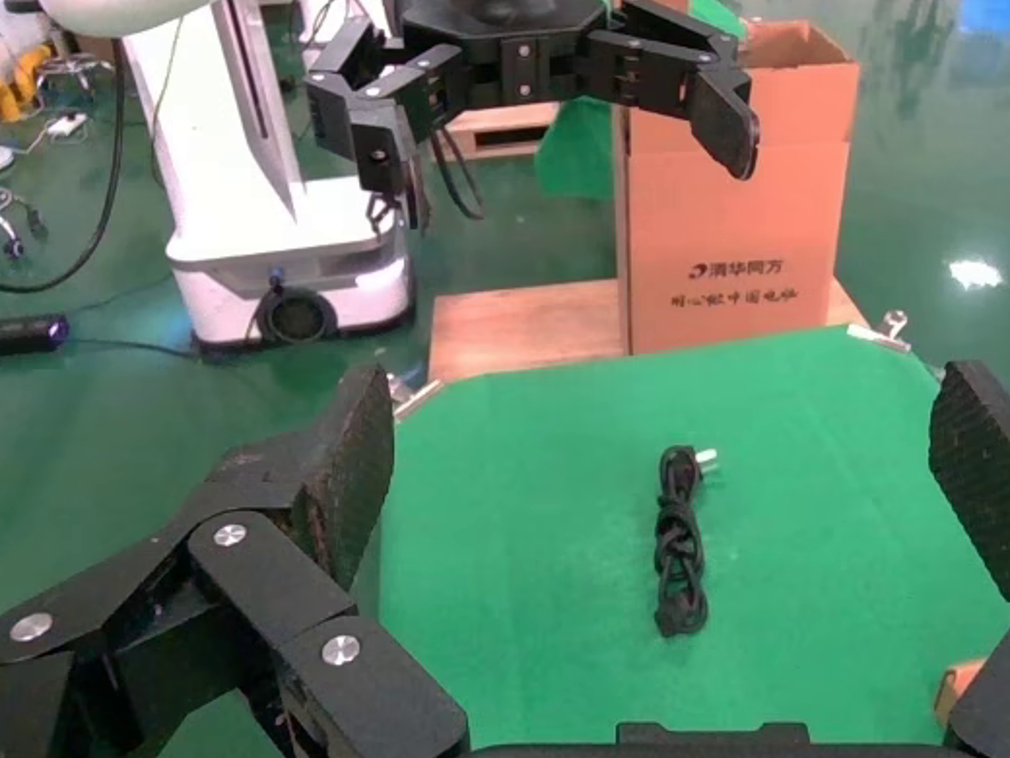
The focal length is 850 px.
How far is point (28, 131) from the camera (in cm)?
372.8
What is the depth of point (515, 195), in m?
2.919
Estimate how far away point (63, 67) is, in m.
4.253
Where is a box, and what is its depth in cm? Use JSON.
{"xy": [725, 240], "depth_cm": 161.4}
